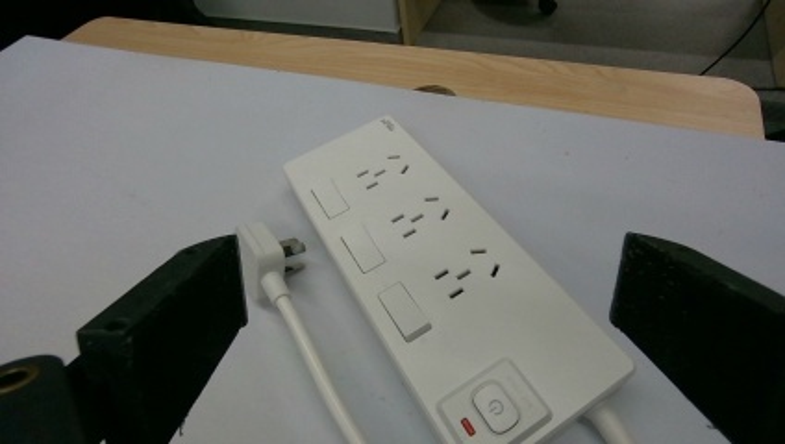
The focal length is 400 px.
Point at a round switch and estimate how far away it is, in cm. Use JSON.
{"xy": [491, 406], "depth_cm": 16.4}
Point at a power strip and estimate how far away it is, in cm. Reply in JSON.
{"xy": [445, 269], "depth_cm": 20.7}
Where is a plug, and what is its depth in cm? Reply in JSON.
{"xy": [263, 259], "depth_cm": 21.3}
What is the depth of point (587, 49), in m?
1.405
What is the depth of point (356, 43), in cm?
43.8
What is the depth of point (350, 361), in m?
0.209
